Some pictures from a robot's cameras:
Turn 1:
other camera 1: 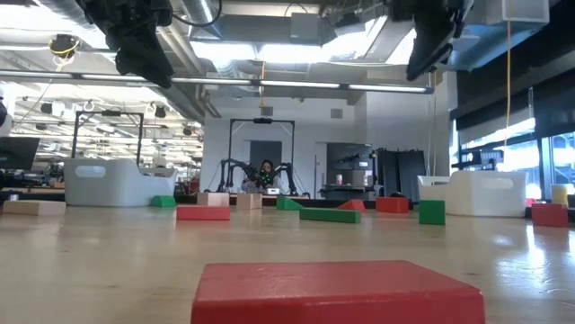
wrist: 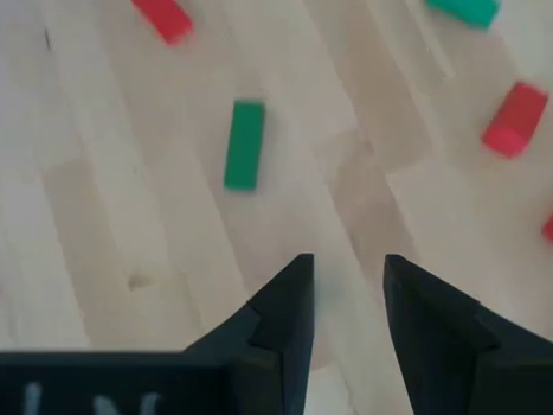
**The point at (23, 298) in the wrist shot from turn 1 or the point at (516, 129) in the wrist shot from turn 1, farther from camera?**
The point at (23, 298) in the wrist shot from turn 1.

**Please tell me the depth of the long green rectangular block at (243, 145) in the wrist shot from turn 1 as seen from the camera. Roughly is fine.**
327 mm.

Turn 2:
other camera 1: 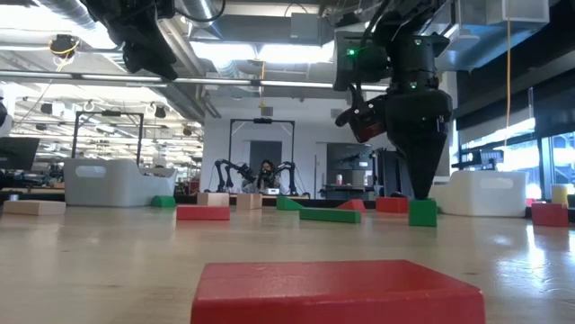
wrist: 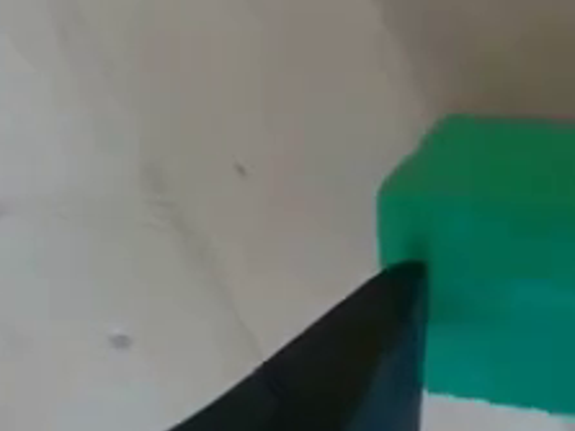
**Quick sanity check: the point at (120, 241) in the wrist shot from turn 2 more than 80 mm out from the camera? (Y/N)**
Y.

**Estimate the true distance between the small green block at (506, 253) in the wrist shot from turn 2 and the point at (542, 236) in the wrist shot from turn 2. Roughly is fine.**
5 mm.

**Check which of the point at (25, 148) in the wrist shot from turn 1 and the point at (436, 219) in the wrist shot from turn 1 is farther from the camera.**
The point at (25, 148) in the wrist shot from turn 1.

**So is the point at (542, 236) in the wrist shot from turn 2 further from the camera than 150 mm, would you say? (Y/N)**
N.

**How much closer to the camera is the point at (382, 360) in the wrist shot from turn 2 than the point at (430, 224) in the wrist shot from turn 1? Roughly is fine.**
230 mm.

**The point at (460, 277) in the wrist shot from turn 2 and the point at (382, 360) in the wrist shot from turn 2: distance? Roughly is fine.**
33 mm.

